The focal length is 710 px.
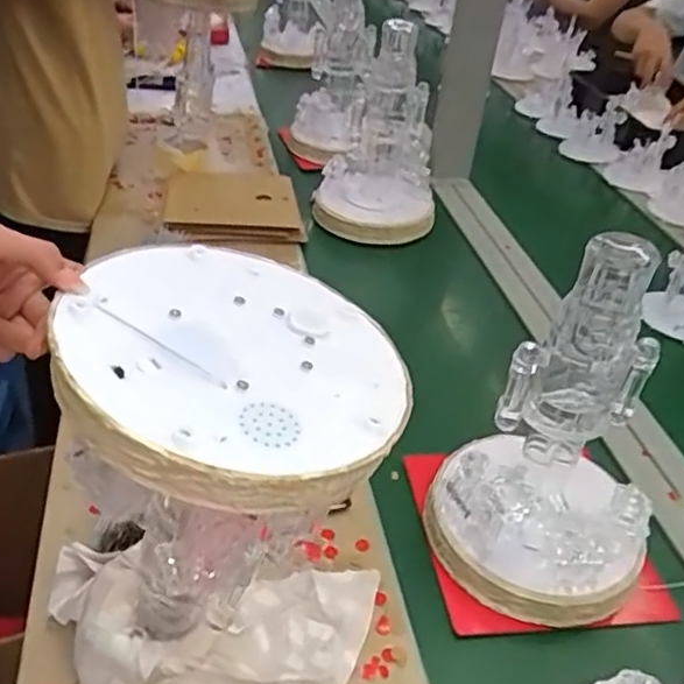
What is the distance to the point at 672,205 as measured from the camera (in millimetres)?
1346

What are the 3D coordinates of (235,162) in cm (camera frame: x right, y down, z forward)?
(-21.2, -35.8, 141.2)

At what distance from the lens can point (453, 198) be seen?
1398 mm

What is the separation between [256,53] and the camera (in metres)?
2.170

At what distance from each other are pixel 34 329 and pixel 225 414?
14.9 centimetres

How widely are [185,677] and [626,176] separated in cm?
128.5

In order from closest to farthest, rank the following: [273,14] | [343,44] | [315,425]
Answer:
1. [315,425]
2. [343,44]
3. [273,14]

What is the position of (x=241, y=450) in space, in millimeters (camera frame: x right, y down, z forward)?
(-50, 54, 353)

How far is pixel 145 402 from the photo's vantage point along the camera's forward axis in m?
0.356

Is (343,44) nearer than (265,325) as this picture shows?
No

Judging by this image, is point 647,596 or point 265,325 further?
point 647,596

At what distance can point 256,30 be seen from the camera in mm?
2129

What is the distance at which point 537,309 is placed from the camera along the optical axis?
1.201 meters

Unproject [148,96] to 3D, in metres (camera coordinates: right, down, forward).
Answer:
(-0.546, -0.694, 1.981)

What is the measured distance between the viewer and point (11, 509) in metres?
1.295

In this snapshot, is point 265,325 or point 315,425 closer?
point 315,425

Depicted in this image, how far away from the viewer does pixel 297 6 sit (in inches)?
85.01

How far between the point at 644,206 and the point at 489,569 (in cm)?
100.4

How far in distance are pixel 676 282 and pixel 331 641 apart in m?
0.779

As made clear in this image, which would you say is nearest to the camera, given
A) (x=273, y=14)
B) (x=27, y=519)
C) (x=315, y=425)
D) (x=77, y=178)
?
(x=315, y=425)

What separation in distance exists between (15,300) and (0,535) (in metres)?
1.032

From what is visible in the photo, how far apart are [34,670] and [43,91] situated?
0.848 metres

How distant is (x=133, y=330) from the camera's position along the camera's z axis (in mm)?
399
